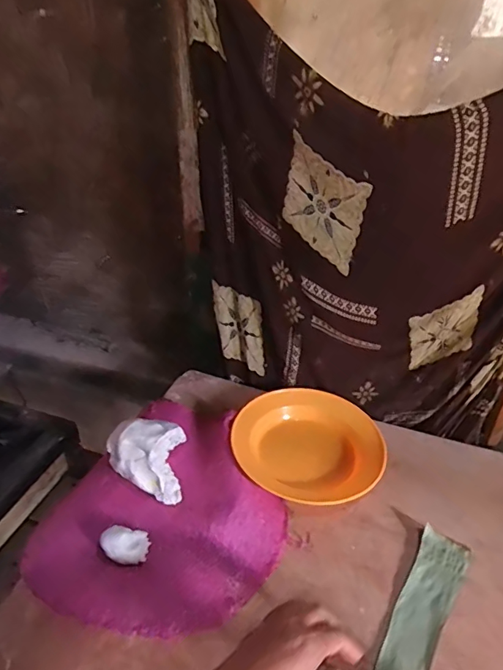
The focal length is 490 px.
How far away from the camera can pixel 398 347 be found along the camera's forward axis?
0.749 meters

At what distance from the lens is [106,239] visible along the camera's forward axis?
3.331ft

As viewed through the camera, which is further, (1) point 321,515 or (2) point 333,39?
(2) point 333,39

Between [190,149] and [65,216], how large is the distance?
0.484m

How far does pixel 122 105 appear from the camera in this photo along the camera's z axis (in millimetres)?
870

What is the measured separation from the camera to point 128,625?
1.737 ft

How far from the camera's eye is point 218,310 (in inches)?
31.68

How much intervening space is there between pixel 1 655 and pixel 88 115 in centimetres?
87.8

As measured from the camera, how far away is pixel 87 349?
1.138m

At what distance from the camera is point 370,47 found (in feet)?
3.176

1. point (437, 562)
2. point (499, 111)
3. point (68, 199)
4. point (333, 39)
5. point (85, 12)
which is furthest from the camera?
point (68, 199)

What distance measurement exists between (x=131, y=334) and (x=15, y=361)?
0.306 metres

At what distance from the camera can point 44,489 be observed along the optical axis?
882mm

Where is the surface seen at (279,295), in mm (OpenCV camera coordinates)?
(43, -61, 754)

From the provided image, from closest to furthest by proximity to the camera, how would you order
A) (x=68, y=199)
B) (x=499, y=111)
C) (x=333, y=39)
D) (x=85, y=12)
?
(x=499, y=111), (x=85, y=12), (x=333, y=39), (x=68, y=199)

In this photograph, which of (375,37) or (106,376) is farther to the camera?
(106,376)

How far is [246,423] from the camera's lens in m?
0.753

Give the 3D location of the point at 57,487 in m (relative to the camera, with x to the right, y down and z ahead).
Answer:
(-0.373, 0.293, 0.923)

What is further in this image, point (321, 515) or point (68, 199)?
point (68, 199)

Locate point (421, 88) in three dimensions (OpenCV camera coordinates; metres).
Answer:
(0.395, -0.571, 1.139)

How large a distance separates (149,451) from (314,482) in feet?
0.783

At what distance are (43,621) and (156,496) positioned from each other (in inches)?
7.31

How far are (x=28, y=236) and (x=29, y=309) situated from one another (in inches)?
7.35
